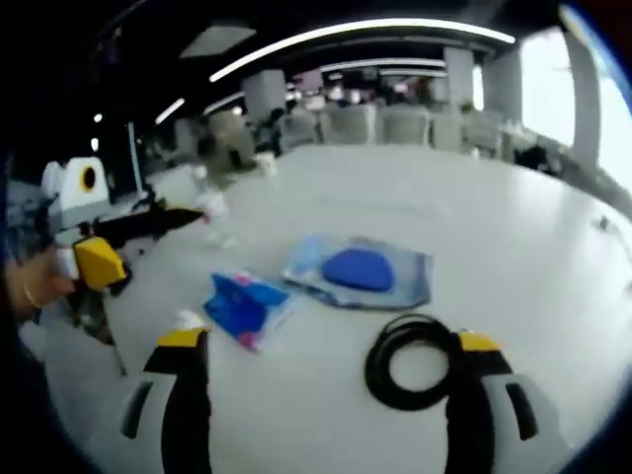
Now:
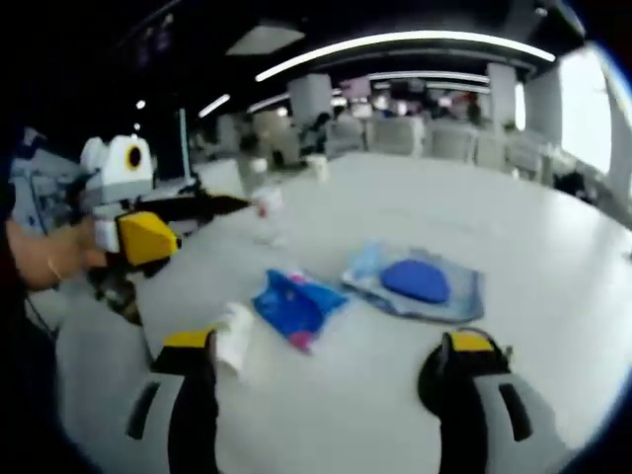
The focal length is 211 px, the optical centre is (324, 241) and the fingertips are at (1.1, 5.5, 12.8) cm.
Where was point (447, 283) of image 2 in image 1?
[391, 270]
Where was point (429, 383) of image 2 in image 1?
[373, 373]
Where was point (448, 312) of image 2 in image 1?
[392, 299]
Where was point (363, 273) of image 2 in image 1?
[304, 267]
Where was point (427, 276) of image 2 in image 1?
[369, 263]
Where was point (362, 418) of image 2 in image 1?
[313, 411]
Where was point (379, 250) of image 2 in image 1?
[319, 243]
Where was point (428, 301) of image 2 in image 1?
[371, 290]
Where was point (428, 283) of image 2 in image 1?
[370, 272]
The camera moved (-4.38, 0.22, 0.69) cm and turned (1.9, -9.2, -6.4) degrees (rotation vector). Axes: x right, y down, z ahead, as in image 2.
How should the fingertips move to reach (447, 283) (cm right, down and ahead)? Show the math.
Same point in image 1: (391, 270)
Lens distortion: too large to triangulate
Depth by eye: about 26.6 cm
Right of the camera: about 18.1 cm
Down from the camera: about 6.3 cm
Offset = (right, down, depth) - fingertips = (18.1, 6.3, 26.6) - (1.1, 5.5, 12.8) = (17.0, 0.8, 13.8) cm
Between the fingers? no
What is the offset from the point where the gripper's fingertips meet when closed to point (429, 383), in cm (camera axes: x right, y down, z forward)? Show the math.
Same point in image 1: (373, 373)
Lens distortion: too large to triangulate
Depth by eye: about 16.0 cm
Right of the camera: about 10.8 cm
Down from the camera: about 14.7 cm
Offset = (right, down, depth) - fingertips = (10.8, 14.7, 16.0) - (1.1, 5.5, 12.8) = (9.7, 9.2, 3.2) cm
Between the fingers? no
